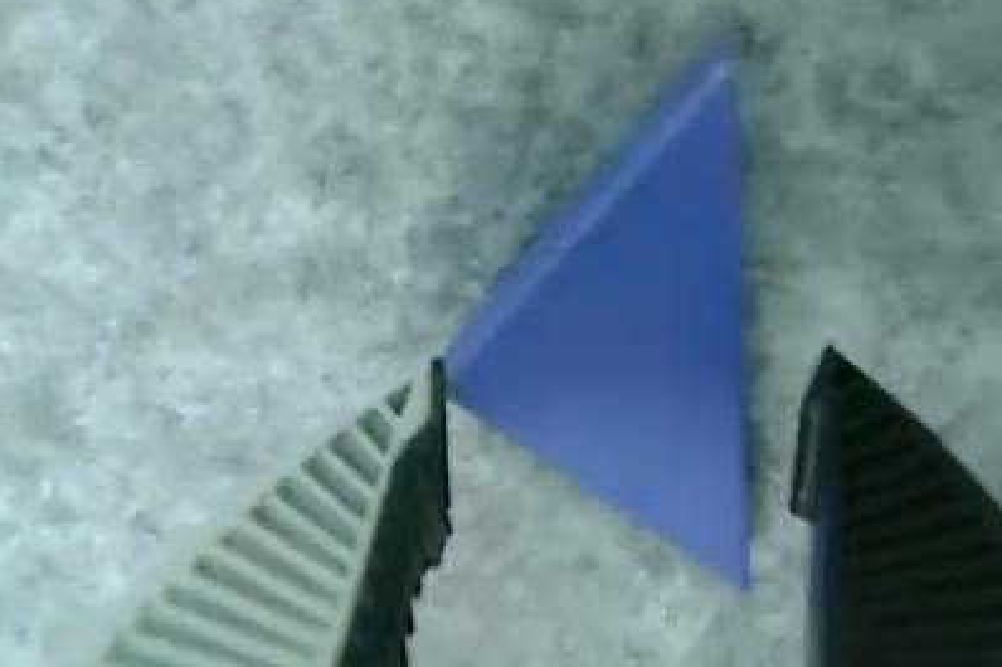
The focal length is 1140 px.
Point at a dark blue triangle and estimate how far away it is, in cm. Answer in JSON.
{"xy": [630, 323], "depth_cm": 12.0}
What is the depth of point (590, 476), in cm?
12.8
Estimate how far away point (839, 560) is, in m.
0.10
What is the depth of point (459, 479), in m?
0.14
